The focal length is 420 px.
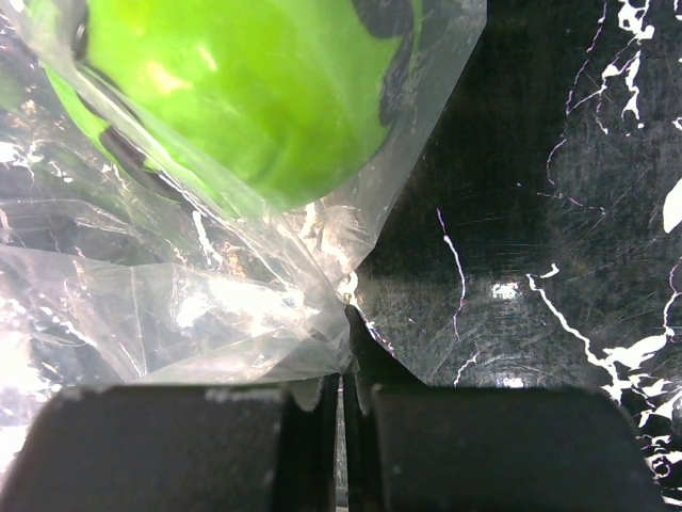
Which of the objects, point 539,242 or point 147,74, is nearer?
point 147,74

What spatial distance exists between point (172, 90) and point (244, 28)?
0.019 meters

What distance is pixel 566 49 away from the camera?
0.116m

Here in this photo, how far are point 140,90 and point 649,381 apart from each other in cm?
18.3

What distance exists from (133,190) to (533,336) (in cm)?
17.3

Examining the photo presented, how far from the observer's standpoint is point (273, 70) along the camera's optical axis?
8.1cm

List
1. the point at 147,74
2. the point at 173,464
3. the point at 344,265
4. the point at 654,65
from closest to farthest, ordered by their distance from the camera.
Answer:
the point at 173,464 < the point at 147,74 < the point at 654,65 < the point at 344,265

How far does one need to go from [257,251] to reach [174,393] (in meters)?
0.139

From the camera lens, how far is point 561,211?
13.4 centimetres

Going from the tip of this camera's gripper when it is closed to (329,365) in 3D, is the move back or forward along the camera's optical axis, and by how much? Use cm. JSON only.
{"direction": "back", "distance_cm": 5.6}

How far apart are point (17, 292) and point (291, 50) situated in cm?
20.8

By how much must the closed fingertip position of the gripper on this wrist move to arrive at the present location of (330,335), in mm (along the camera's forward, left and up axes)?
(-36, 2, -1)

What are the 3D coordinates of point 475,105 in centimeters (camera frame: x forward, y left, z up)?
(12.9, -4.0, 4.8)

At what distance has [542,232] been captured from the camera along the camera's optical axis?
0.139m

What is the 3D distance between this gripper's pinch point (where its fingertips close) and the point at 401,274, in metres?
0.029

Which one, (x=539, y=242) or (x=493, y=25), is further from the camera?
(x=539, y=242)

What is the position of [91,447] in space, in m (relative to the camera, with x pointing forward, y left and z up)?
(0.031, 0.019, -0.014)

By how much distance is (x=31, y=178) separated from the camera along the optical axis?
18.6 centimetres

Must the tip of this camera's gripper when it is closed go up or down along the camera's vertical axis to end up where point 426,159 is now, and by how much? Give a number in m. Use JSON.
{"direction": "up", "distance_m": 0.053}

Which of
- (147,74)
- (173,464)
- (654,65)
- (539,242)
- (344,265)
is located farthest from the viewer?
(344,265)

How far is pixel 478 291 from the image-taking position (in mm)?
154

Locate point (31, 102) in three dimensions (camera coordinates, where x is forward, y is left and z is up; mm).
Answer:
(170, 129, 65)

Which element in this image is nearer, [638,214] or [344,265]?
[638,214]

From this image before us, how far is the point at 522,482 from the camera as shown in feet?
0.097

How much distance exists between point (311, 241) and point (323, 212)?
1.4 centimetres

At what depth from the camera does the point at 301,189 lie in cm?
10.4

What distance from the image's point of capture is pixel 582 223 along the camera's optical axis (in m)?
0.134
